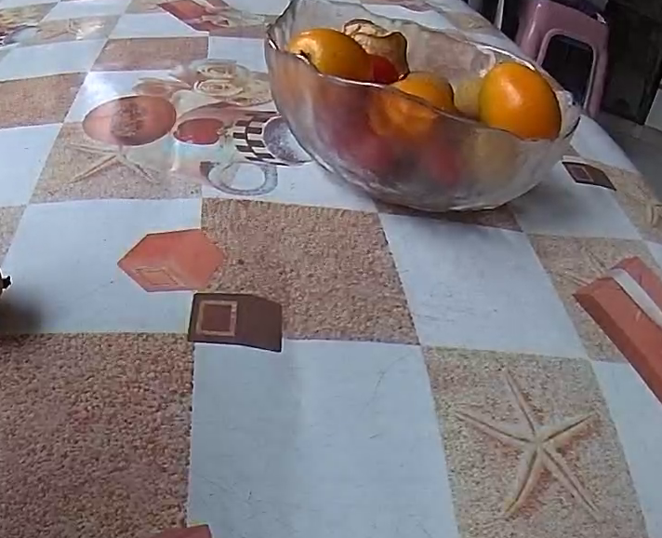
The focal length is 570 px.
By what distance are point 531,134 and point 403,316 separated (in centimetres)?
9.5

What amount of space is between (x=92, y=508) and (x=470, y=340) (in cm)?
11.7

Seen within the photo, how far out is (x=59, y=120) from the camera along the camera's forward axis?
0.788ft

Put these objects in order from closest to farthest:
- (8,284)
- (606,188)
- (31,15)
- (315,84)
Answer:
(8,284), (315,84), (606,188), (31,15)

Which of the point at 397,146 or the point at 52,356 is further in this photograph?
the point at 397,146

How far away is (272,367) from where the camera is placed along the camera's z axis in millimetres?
148

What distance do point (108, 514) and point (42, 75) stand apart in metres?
0.265

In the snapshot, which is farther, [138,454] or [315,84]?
[315,84]

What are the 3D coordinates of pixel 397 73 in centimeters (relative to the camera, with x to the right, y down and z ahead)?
(3.2, -8.5, 23.9)

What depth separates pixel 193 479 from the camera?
11.9 centimetres

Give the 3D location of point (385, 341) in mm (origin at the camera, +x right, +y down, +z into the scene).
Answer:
(16, 20, 163)

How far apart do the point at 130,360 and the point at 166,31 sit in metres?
0.286

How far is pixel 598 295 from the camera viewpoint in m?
0.203

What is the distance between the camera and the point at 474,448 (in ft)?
0.462

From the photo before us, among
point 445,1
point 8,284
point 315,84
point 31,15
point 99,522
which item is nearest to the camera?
point 99,522

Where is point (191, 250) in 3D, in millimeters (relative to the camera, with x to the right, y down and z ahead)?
(-44, -6, 179)

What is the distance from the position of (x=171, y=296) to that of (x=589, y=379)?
132 mm

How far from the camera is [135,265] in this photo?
17.0 centimetres

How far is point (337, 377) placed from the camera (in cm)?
15.0

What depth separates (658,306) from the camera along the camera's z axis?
20.5 centimetres

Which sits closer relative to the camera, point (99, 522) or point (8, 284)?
point (99, 522)

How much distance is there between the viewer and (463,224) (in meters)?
0.219

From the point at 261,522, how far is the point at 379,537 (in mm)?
27
